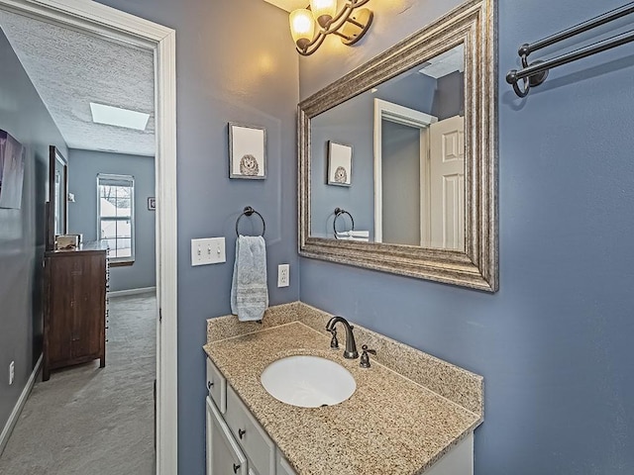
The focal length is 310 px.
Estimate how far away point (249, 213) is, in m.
1.58
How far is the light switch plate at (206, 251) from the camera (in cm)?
147.5
